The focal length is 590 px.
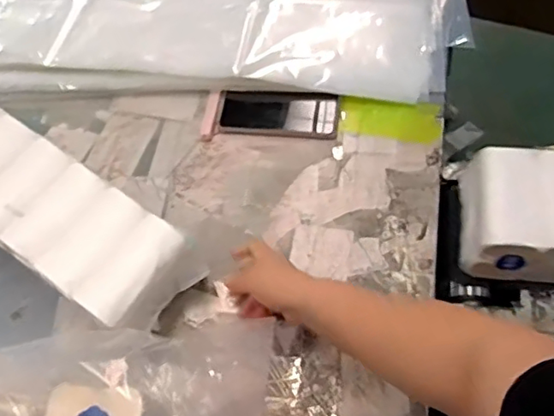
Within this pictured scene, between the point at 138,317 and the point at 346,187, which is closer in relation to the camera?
the point at 138,317

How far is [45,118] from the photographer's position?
896 mm

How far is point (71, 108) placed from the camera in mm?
896

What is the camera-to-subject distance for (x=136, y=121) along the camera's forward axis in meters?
0.879

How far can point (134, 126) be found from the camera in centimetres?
87.6

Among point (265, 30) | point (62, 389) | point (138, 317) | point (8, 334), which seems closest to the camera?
point (62, 389)

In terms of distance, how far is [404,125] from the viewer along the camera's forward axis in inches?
32.54

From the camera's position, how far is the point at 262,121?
2.780 ft

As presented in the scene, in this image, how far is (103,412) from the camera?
547 mm

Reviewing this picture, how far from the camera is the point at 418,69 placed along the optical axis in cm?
85.5

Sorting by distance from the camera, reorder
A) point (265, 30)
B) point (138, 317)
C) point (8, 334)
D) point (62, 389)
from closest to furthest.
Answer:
point (62, 389) → point (138, 317) → point (8, 334) → point (265, 30)

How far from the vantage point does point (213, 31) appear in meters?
0.917

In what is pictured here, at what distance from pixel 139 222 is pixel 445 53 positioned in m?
0.513

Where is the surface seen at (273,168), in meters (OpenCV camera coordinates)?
(-0.003, -0.053, 0.808)

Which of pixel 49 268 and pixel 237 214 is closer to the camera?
pixel 49 268

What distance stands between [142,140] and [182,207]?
0.127 metres

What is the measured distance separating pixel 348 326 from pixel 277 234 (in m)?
0.237

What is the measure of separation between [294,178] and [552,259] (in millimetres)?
345

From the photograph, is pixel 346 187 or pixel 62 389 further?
pixel 346 187

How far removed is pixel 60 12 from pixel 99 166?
0.911 ft

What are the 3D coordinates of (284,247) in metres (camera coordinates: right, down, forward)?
(0.011, 0.052, 0.751)

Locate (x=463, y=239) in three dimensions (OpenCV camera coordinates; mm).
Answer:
(224, 38, 687)

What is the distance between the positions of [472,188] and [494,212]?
58 millimetres
